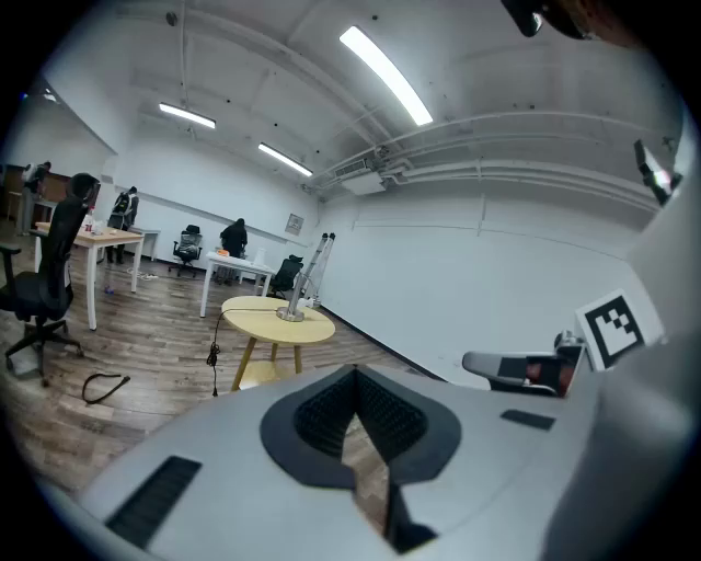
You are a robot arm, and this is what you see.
(1) How much farther from the camera is point (464, 190) than the lamp at (292, 298) (m)?
Solution: 1.34
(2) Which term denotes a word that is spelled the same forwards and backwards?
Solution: A palindrome.
(3) Figure out whether point (498, 248) or point (345, 330) is nearer the camera.
Solution: point (498, 248)
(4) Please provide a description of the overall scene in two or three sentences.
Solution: The photo shows a wide, fisheye view of a bright room with white walls, a wood-look floor, and exposed pipes along the ceiling. Several tables and black office chairs stand about the room, and a few people in dark clothing are visible in the background. A gripper with dark jaws occupies the foreground.
(5) Depth reading at point (280, 343) (m)?
Solution: 0.60
(6) What is the depth value of point (431, 185) (m)?
Solution: 2.66
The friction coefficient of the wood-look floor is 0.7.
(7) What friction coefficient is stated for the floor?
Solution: It is stated as 0.7.
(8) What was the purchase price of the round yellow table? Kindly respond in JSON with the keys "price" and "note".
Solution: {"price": null, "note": "The purchase price cannot be determined from the photo."}
